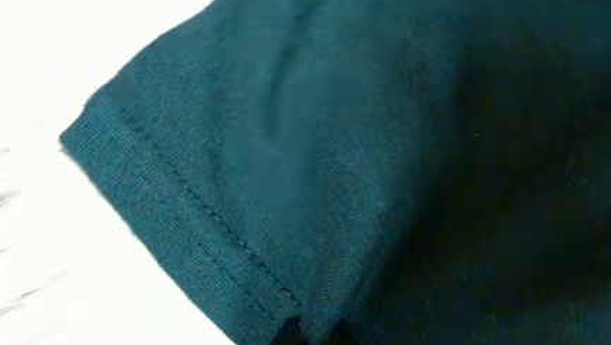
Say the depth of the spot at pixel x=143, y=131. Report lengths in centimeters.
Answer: 9.3
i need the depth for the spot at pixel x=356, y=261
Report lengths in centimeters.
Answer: 9.0
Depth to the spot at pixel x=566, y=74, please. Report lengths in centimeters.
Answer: 9.1
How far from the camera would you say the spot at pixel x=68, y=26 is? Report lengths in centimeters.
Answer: 9.9
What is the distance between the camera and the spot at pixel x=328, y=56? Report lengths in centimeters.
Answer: 9.2
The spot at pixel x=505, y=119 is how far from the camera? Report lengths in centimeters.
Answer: 9.3
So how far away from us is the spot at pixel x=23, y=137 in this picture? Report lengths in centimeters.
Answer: 10.4
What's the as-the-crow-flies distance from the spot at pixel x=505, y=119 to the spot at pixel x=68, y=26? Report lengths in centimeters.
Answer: 9.4
